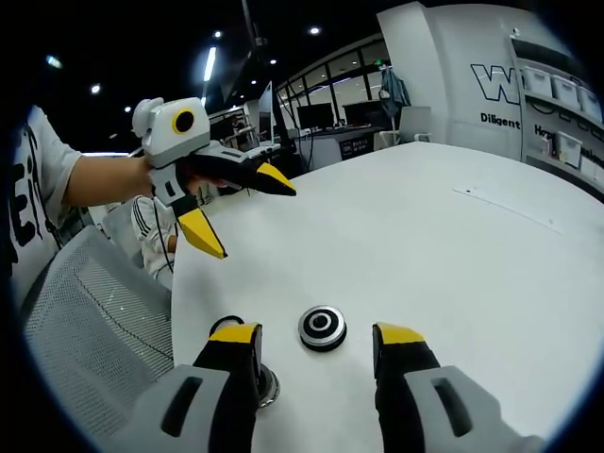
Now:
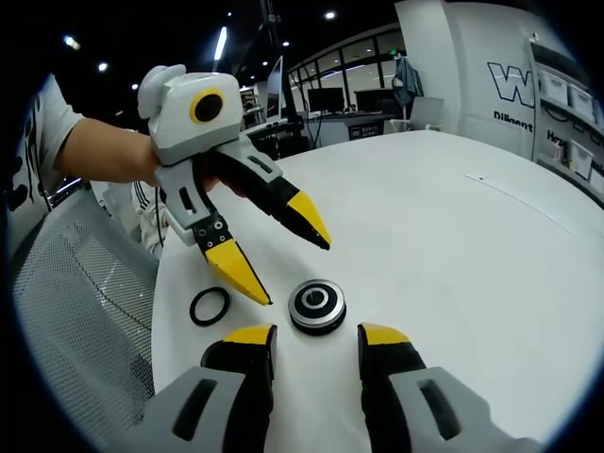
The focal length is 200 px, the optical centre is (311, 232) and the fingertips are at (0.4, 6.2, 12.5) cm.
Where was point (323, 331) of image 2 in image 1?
[328, 348]
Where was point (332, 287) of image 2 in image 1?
[334, 311]
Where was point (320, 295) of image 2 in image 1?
[324, 319]
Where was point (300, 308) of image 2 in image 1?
[308, 330]
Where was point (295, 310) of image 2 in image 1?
[304, 331]
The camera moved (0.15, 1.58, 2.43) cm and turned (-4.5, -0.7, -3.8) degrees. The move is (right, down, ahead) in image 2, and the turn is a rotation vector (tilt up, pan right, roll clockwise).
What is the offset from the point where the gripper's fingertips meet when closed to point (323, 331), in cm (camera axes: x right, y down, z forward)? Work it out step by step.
In image 1: (328, 348)
Lens distortion: too large to triangulate
Estimated depth ≈ 12.8 cm
Right of the camera ≈ 0.9 cm
Down from the camera ≈ 6.9 cm
Offset = (right, down, depth) − fingertips = (0.9, 6.9, 12.8) − (0.4, 6.2, 12.5) = (0.5, 0.7, 0.3) cm
Between the fingers? yes
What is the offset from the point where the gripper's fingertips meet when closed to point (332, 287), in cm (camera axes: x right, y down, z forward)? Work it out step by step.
In image 1: (334, 311)
Lens distortion: small
Without the rotation = (334, 311) rotated by (4.5, 0.7, 3.8) degrees = (331, 295)
Shift in y = 295 − 287 = 8 px, too small to triangulate
Estimated depth ≈ 14.2 cm
Right of the camera = (x − centre x) × depth ÷ focal length = (332 − 311) × 14.2 ÷ 200 = 1.5 cm
Down from the camera = (y − centre y) × depth ÷ focal length = (287 − 232) × 14.2 ÷ 200 = 3.9 cm
Offset = (right, down, depth) − fingertips = (1.5, 3.9, 14.2) − (0.4, 6.2, 12.5) = (1.1, -2.3, 1.7) cm
Between the fingers? no
